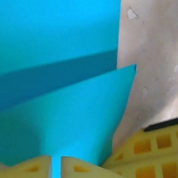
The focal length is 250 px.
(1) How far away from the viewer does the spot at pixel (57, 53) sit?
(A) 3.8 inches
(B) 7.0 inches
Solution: (A)
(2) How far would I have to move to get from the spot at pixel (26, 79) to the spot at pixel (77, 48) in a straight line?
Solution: 1.1 inches
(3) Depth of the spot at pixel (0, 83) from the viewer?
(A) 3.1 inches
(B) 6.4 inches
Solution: (A)
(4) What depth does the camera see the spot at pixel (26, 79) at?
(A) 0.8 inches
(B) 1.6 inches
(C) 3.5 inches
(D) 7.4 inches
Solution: (C)
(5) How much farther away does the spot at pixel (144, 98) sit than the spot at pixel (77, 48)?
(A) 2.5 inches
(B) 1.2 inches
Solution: (A)
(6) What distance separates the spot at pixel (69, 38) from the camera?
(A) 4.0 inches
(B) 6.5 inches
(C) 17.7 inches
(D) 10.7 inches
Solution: (A)
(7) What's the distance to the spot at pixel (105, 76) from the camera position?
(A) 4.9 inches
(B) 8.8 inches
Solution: (A)
